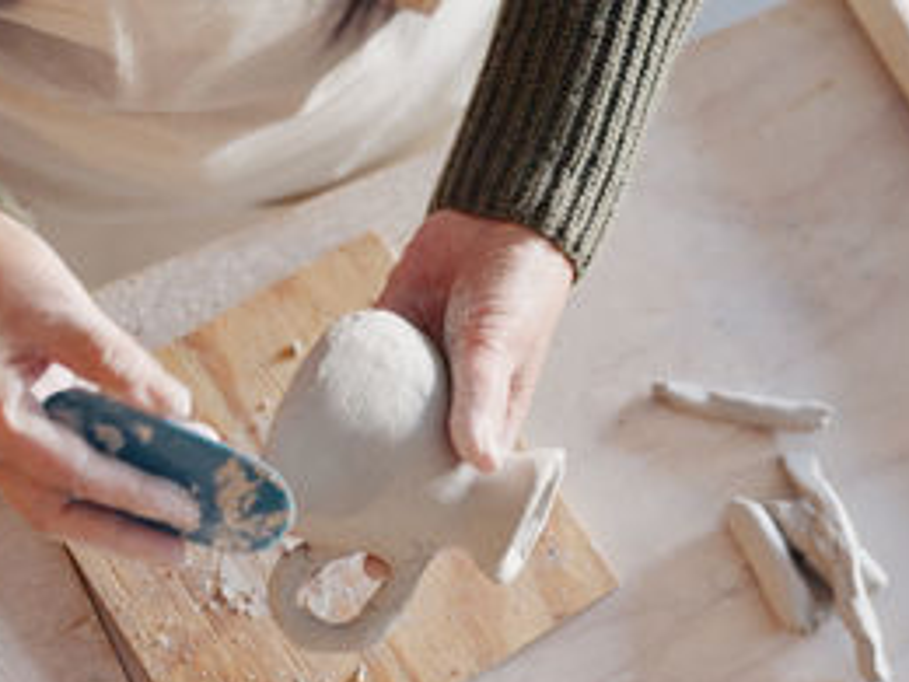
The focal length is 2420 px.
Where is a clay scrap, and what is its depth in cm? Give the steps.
Pixel: (840, 561)
Endpoints: (802, 452), (882, 680)
Size in the image = √((882 − 802)² + (680 − 452)²) = 242 px
True size ≈ 12.5 cm
Depth = focal length × true size / size in the image = 2420 × 12.5 / 242 = 125.0 cm
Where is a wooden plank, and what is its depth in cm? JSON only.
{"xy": [242, 652], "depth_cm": 123.9}
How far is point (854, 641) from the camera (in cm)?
125.6
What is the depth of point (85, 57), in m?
1.223
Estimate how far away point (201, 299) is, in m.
1.331
